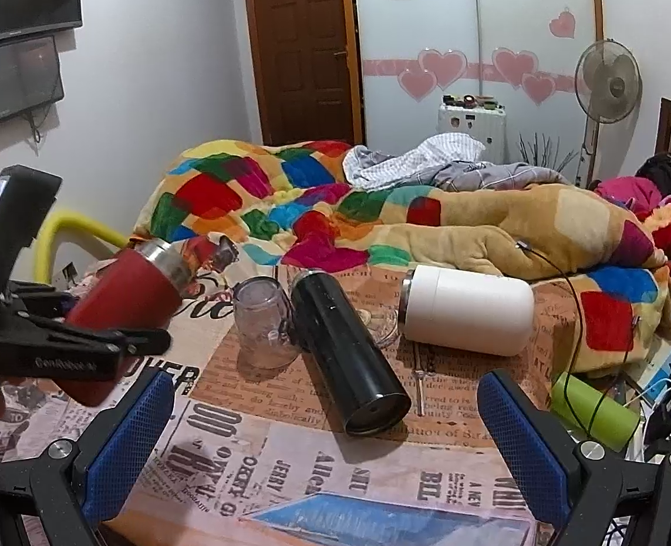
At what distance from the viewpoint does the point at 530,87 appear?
67.60 inches

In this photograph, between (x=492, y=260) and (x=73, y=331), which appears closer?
(x=73, y=331)

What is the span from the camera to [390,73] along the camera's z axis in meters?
1.92

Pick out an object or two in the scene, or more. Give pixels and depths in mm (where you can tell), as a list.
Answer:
- red cup [128, 294]: 210 mm
- black cup [348, 352]: 327 mm
- green cylinder [595, 408]: 404 mm
- clear glass cup [262, 324]
- colourful blanket [333, 212]: 890 mm
- white cup [468, 308]: 343 mm

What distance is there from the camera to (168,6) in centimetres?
159.1

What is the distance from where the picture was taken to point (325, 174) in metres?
1.11

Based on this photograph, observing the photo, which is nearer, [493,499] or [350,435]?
[493,499]

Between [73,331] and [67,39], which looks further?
[67,39]

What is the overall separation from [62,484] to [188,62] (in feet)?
8.20

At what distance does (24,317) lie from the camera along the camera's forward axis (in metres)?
0.14

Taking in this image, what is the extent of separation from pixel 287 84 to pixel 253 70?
1.040 ft

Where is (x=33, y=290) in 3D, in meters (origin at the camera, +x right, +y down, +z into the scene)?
(-0.220, 0.013, 0.198)

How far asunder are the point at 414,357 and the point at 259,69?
9.534 feet

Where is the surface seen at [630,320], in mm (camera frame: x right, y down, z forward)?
(534, 85, 490)

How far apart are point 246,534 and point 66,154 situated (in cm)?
158.6

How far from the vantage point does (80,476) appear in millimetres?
60

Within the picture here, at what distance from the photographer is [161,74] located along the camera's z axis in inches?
67.02

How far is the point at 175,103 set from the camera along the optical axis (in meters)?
1.88
